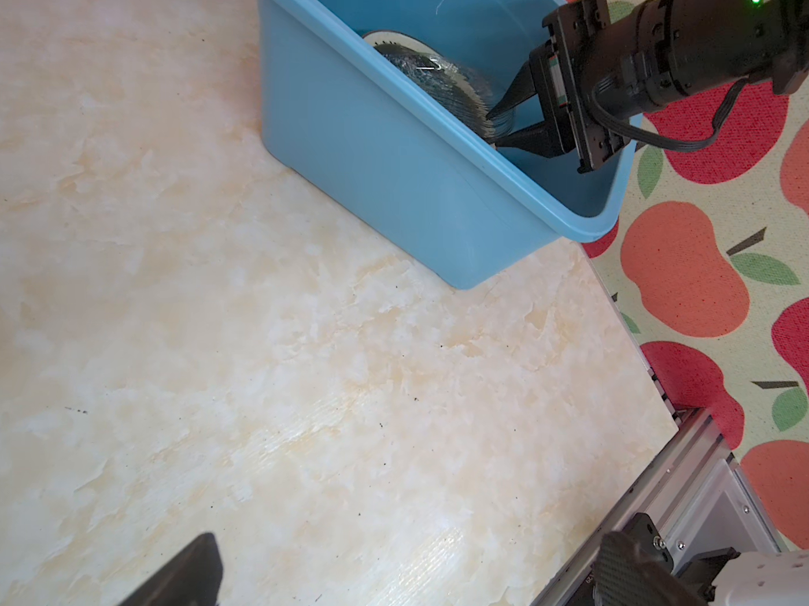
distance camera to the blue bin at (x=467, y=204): 316 mm.
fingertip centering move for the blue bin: Right 50 mm and up 31 mm.
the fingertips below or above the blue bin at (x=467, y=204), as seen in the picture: Below.
